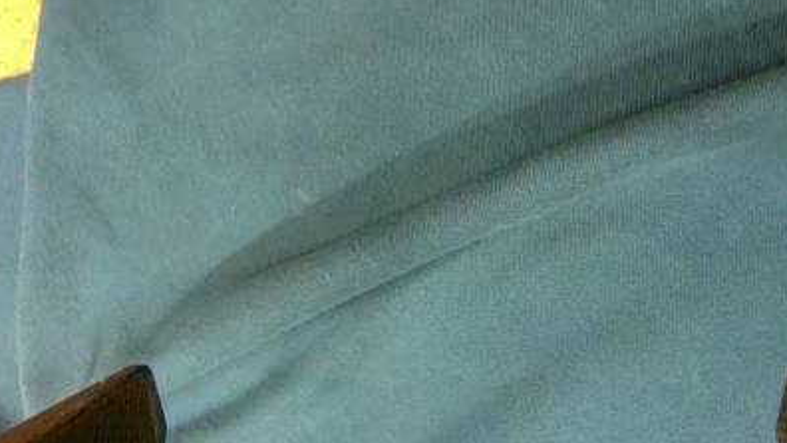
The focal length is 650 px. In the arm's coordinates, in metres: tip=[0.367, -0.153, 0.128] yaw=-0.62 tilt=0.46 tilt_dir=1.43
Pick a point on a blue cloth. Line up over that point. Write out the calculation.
Blue cloth: at (458, 163)
Where the gripper would land: (574, 255)
Error right in the image ≈ -0.043 m
Error up in the image ≈ 0.032 m
Image right, in the arm's axes = (cos(yaw), sin(yaw)) = (cos(-0.62), sin(-0.62)) = (0.814, -0.581)
Image up, in the arm's axes = (-sin(yaw), cos(yaw)) = (0.581, 0.814)
Move = error right * image right + error up * image up = -0.043 * (0.814, -0.581) + 0.032 * (0.581, 0.814) = (-0.016, 0.051) m
Goal = tip + move = (0.367, -0.153) + (-0.016, 0.051) = (0.351, -0.102) m
Distance to move = sqrt((-0.016)^2 + 0.051^2) = 0.053 m
Lined up to begin with (within 0.02 m)? 0.053 >= 0.02, so no
